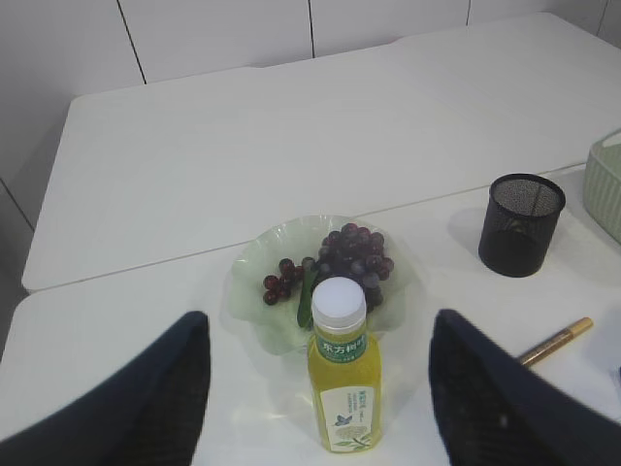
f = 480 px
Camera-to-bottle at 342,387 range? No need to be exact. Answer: about 38 cm
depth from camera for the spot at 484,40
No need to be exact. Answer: about 111 cm
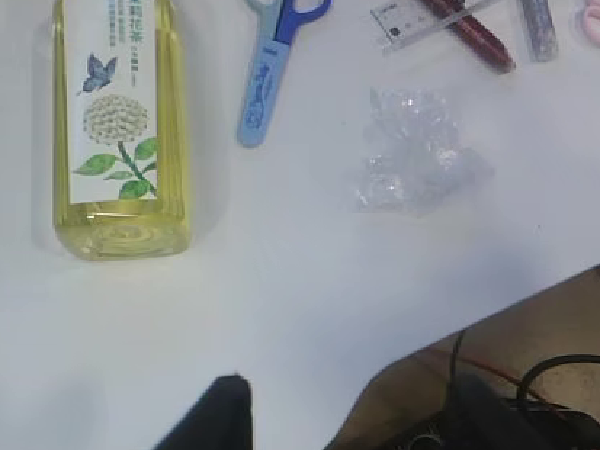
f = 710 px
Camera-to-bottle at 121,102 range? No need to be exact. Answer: about 34 cm
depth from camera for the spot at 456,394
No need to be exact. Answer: about 11 cm
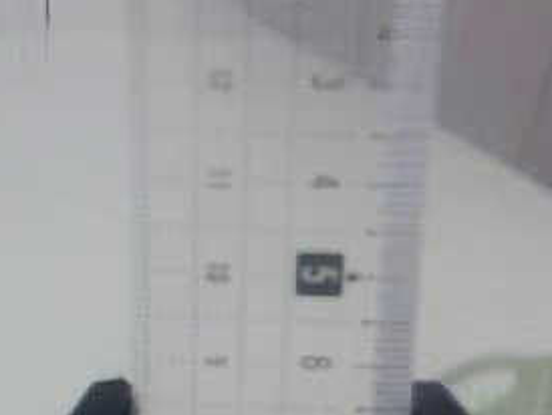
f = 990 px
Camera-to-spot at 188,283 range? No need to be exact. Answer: about 11 cm
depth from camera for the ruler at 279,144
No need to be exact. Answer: about 10 cm
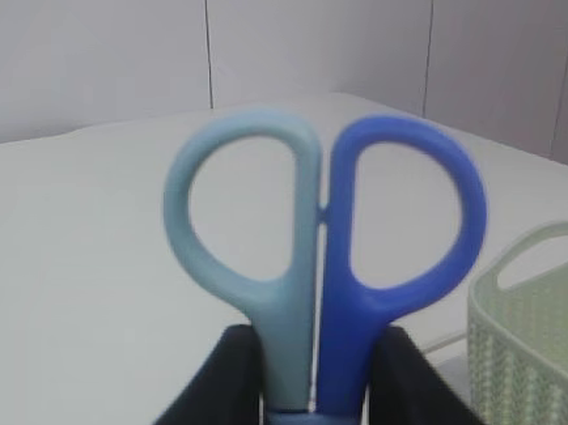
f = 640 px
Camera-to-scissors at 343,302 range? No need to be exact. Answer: about 11 cm
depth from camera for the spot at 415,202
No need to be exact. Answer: about 58 cm
